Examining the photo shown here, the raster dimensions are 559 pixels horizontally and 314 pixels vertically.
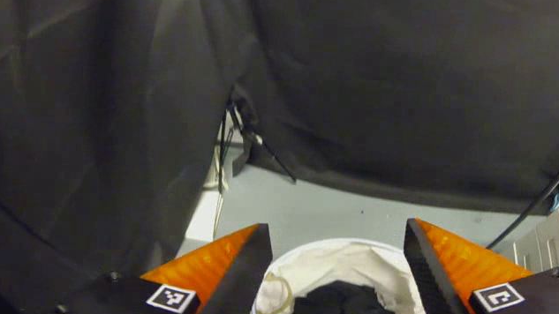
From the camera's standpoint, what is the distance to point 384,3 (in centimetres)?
65.5

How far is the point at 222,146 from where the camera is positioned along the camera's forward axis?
4.171ft

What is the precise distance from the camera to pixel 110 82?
66.5 cm

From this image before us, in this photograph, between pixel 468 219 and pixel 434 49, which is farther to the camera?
pixel 468 219

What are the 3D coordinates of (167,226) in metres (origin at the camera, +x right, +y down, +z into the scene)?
(-0.447, 0.322, 1.030)

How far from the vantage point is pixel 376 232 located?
1.22 metres

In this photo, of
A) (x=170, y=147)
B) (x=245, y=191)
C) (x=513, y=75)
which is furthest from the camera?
(x=245, y=191)

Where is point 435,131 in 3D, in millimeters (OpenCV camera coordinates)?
(578, -89, 933)

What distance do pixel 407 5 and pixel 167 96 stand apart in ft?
2.68

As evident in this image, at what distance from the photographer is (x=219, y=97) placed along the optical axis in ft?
3.56

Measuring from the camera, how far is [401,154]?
1.09 meters

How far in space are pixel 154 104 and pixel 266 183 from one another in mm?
768

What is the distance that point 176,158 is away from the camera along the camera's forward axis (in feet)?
3.33

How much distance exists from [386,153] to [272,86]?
565 millimetres

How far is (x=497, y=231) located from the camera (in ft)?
3.55

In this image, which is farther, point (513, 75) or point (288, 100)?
point (288, 100)

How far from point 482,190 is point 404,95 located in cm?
68.2

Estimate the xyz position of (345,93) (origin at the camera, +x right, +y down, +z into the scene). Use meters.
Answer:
(0.236, -0.256, 0.969)

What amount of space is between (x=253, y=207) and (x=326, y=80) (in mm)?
759

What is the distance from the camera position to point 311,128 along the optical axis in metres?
1.18

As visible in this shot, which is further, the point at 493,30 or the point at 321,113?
the point at 321,113

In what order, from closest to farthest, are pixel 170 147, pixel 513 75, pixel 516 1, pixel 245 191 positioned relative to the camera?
pixel 516 1
pixel 513 75
pixel 170 147
pixel 245 191

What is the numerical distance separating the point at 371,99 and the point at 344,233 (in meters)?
0.70
